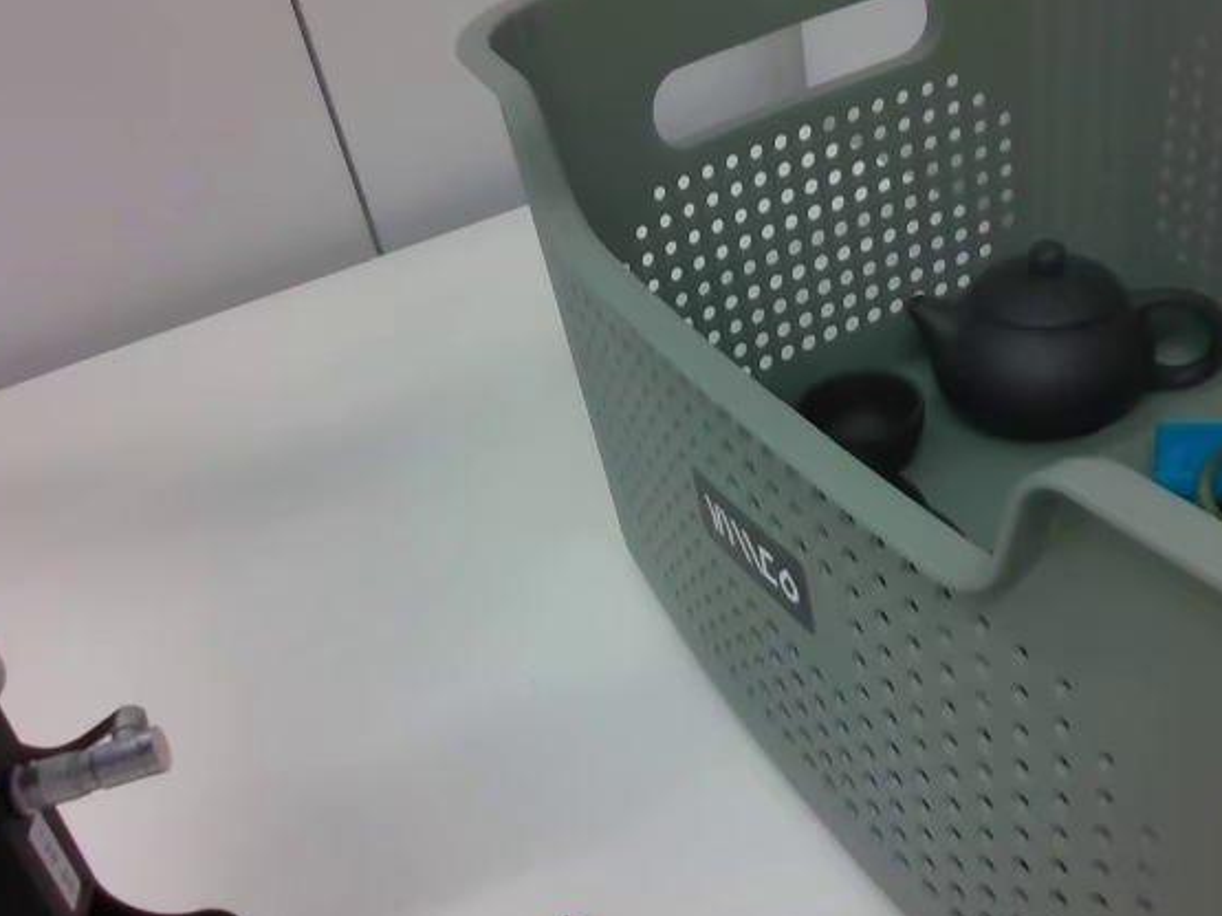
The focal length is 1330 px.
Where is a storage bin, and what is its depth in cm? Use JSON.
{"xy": [1084, 721], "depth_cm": 22.8}
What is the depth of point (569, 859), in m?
0.396
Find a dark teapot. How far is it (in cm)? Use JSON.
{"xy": [1044, 353], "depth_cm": 48.4}
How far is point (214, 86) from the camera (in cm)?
67.8
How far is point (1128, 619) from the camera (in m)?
0.202
